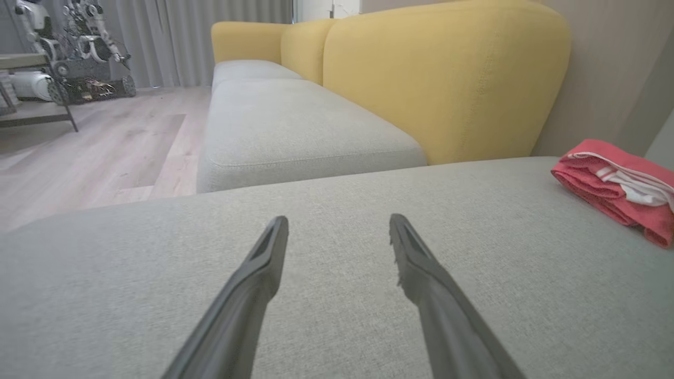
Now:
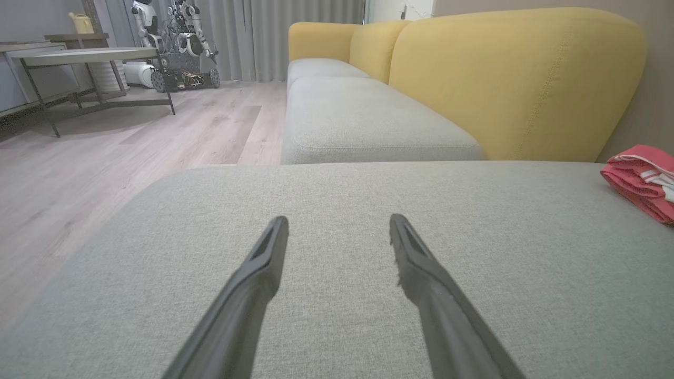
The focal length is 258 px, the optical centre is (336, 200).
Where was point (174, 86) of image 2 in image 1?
[78, 98]
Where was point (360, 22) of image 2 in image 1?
[289, 21]
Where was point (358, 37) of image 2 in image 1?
[288, 37]
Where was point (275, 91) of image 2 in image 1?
[202, 97]
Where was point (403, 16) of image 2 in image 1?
[332, 14]
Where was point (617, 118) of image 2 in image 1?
[548, 109]
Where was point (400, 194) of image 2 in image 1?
[336, 230]
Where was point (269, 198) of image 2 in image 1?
[143, 263]
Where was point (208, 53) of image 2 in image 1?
[118, 58]
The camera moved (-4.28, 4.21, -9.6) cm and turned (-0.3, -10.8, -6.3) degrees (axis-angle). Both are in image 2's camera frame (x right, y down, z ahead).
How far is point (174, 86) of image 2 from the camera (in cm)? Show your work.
Match in image 1: (78, 98)
Lens distortion: too large to triangulate
Depth ≈ 269.2 cm
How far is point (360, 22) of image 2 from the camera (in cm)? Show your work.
Match in image 1: (289, 21)
Lens distortion: small
Without the rotation = (289, 21) rotated by (0.3, 10.8, 6.3) degrees = (358, 19)
Parallax in y = 19 - 22 = -3 px, too small to triangulate
Depth ≈ 326.4 cm
